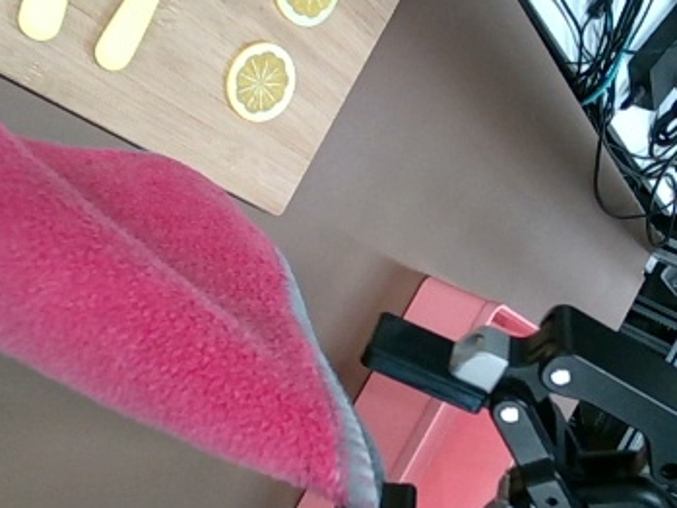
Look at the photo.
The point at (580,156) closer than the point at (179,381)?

no

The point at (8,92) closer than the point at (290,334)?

no

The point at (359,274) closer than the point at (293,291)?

no

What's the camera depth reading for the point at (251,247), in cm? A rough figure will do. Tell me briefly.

18 cm from the camera.

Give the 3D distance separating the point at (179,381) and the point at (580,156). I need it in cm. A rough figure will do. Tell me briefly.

Around 90 cm, point to point.

